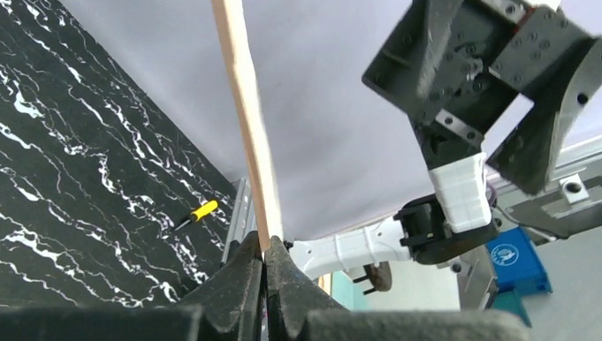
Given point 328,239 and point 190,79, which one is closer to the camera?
point 328,239

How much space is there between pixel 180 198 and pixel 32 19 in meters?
0.370

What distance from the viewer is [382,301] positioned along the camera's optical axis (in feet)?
8.704

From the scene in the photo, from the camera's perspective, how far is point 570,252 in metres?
2.739

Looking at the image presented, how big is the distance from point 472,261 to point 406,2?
2.322 feet

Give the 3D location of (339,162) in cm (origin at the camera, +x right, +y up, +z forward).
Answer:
(8.8, 1.6, 89.7)

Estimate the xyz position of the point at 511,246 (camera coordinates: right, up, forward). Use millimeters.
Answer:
(1445, -531, 2722)

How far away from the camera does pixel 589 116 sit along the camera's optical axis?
2.644 feet

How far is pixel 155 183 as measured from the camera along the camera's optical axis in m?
0.654

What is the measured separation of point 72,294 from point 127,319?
50.5 centimetres

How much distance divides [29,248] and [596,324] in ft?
9.930

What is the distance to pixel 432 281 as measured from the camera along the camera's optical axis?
2.641 meters

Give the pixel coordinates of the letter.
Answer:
(244, 117)

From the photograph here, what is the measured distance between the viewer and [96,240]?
50.1cm

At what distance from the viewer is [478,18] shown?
278mm

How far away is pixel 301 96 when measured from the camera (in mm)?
792

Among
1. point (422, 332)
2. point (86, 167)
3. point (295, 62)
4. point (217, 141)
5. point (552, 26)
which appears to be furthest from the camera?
point (217, 141)

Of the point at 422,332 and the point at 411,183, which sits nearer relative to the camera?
the point at 422,332
